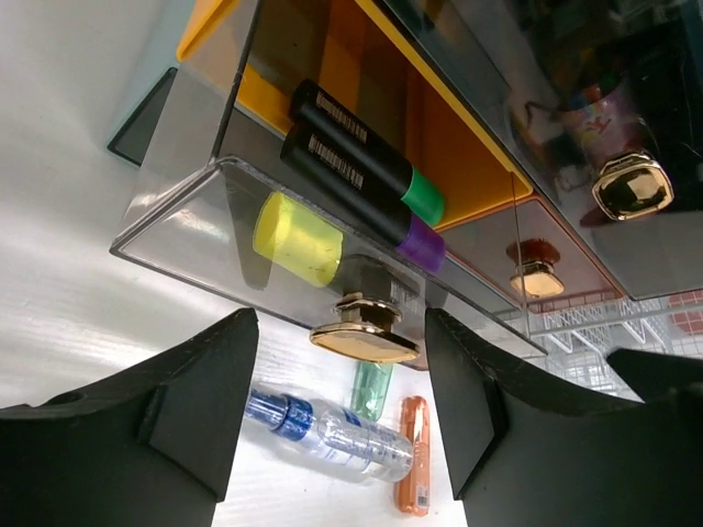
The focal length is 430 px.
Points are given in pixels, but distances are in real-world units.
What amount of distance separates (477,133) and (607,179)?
0.06 meters

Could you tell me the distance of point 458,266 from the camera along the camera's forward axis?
0.30 metres

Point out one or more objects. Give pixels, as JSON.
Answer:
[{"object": "yellow highlighter", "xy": [299, 238]}, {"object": "lowest clear drawer", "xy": [209, 209]}]

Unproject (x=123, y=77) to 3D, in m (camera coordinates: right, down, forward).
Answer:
(-0.128, -0.107, 0.236)

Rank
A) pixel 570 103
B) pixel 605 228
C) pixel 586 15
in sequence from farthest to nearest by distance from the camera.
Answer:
pixel 605 228
pixel 570 103
pixel 586 15

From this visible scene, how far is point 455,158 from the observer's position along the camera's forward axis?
10.25 inches

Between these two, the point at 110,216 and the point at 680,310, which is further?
the point at 680,310

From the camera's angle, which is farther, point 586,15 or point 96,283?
point 96,283

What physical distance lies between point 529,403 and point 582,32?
133 millimetres

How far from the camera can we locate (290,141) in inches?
7.32

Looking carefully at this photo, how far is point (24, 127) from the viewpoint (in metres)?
0.19

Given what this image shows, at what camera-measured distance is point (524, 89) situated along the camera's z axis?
0.529ft

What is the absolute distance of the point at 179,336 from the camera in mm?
222

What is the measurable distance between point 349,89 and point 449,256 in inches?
4.80

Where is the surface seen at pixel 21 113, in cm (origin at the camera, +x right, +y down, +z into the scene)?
(-15.2, -7.1, 19.4)

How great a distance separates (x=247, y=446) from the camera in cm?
23.3

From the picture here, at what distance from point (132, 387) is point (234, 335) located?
0.139 feet

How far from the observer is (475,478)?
86mm
